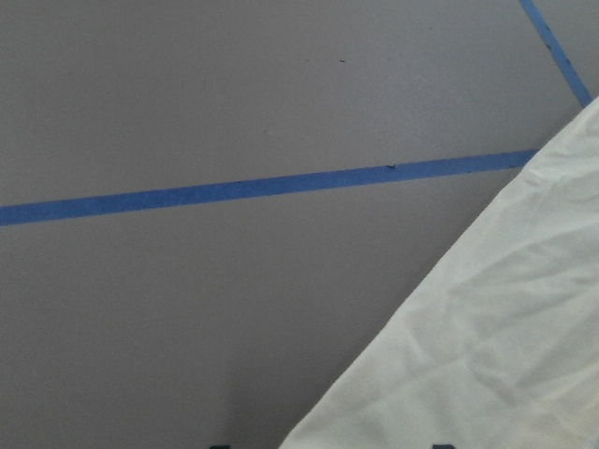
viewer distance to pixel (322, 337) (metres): 0.182
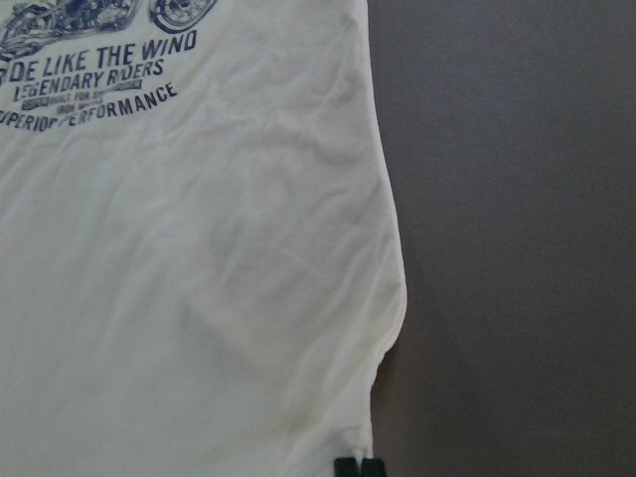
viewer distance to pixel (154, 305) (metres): 0.241
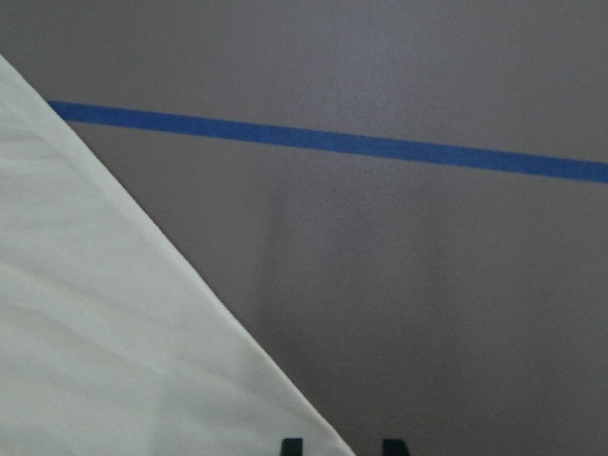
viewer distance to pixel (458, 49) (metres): 0.220
